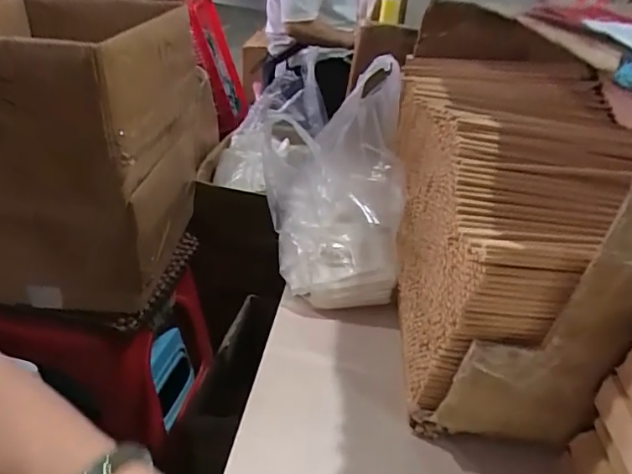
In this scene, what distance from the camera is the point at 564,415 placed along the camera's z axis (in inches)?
15.59

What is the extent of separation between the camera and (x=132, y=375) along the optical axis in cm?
76.5

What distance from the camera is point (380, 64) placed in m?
0.549

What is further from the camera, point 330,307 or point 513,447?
point 330,307

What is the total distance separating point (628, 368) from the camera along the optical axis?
0.345 meters

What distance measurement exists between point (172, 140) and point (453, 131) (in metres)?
0.508

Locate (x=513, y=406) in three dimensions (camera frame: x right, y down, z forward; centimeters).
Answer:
(15.4, 13.3, 39.5)

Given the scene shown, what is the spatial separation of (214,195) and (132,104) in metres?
0.264

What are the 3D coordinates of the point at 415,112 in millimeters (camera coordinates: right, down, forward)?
(124, -156, 633)

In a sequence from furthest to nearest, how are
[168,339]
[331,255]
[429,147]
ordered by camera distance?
[168,339], [331,255], [429,147]

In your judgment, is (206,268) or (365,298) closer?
(365,298)

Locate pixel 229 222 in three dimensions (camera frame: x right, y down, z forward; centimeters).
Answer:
(-17.2, -2.9, 100.2)

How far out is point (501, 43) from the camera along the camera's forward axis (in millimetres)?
848

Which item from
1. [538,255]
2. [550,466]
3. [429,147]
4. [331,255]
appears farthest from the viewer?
[331,255]

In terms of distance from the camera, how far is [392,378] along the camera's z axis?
491mm

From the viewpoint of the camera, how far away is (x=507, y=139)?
18.38 inches

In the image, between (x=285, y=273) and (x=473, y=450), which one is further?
(x=285, y=273)

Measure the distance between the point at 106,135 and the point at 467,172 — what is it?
413mm

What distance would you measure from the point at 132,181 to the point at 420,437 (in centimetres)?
55.4

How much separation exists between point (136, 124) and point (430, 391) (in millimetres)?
597

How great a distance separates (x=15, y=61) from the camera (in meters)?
0.587

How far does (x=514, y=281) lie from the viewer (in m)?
0.348

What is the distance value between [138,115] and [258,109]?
525mm
